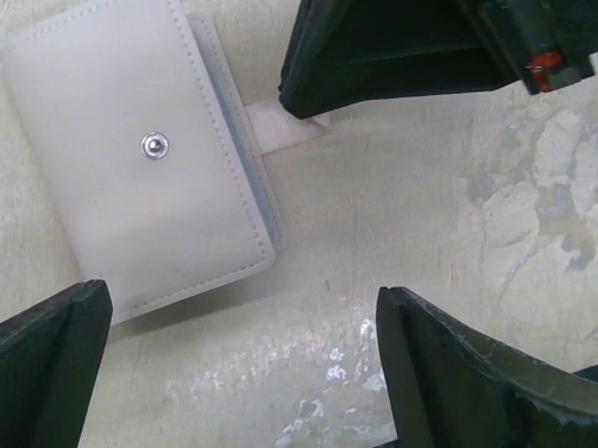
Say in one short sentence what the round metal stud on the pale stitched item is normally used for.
It is normally used as a snap fastener to hold something closed.
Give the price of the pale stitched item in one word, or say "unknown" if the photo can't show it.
Unknown
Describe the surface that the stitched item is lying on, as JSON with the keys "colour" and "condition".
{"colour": "greyish beige", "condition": "worn and patchy"}
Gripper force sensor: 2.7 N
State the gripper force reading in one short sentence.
The gripper force reading is 2.7 N.
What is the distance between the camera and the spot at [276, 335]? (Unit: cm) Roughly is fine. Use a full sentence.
Along the camera's viewing axis, the spot at [276, 335] is 22 centimeters out.
